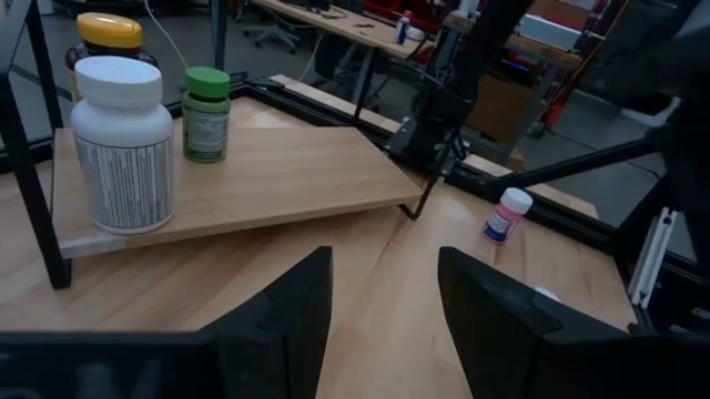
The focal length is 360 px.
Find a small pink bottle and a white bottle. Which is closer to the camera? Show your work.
Small pink bottle: at (516, 200), depth: about 48.7 cm
White bottle: at (122, 121), depth: about 24.6 cm
Comparison: 24.6 < 48.7
Closer: white bottle
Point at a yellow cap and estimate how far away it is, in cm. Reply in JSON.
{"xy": [109, 31], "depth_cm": 29.6}
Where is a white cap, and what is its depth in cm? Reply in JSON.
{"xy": [119, 82], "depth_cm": 23.3}
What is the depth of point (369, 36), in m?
1.837
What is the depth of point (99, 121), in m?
0.242
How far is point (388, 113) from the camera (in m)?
2.918
